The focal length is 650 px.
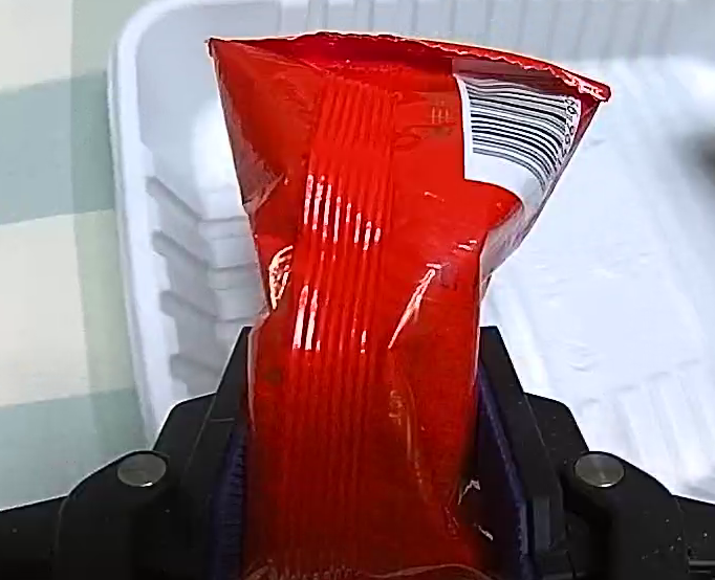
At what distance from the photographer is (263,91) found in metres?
0.113

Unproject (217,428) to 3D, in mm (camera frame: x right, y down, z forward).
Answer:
(-19, 20, 88)

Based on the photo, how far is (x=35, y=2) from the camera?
228 mm

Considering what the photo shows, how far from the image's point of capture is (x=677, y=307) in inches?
8.96

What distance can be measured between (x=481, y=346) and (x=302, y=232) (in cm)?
3.5

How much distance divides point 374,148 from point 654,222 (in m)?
0.179

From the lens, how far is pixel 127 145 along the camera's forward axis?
0.177m

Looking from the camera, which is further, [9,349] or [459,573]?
[9,349]

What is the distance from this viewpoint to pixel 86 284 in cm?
19.1

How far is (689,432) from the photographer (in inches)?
8.19

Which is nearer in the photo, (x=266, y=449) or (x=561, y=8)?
(x=266, y=449)

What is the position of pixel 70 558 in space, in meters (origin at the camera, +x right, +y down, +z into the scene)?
(-0.031, 0.031, 0.062)

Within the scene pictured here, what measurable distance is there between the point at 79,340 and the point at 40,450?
3.6 centimetres

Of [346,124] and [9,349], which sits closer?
[346,124]

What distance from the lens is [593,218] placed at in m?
0.236

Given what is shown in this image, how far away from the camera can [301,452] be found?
89 millimetres

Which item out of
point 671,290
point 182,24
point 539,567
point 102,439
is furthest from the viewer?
point 671,290

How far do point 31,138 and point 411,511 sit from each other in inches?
7.50

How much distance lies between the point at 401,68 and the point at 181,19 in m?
0.119

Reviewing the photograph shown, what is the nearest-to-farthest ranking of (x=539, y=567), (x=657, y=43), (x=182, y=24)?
1. (x=539, y=567)
2. (x=182, y=24)
3. (x=657, y=43)

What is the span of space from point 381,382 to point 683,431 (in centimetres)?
16.7

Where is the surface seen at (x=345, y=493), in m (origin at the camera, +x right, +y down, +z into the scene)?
(-0.002, 0.029, 0.088)

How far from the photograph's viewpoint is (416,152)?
10.6cm
